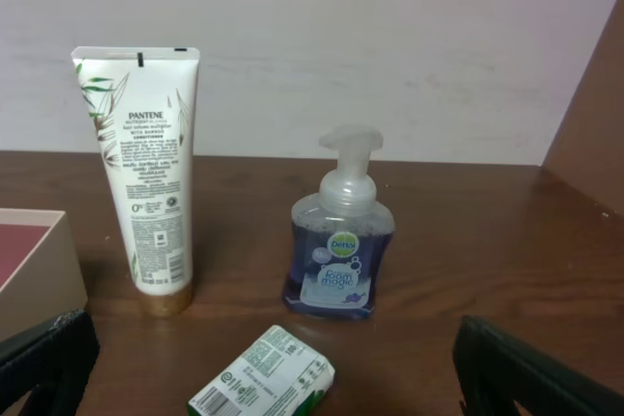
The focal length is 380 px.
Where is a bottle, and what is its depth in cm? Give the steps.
Location: (343, 223)
Edges: (292, 216), (394, 227)
Span in the image = √((394 − 292)² + (227 − 216)²) = 103 px
Actual span ≈ 7.8 cm
Distance = focal length × actual span / span in the image = 380 × 7.8 / 103 = 28.8 cm
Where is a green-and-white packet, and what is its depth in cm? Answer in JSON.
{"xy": [274, 383], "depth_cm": 23.9}
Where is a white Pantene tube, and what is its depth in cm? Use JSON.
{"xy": [138, 80], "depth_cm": 23.3}
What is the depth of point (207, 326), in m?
0.311
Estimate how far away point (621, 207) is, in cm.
52.6
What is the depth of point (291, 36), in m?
0.517
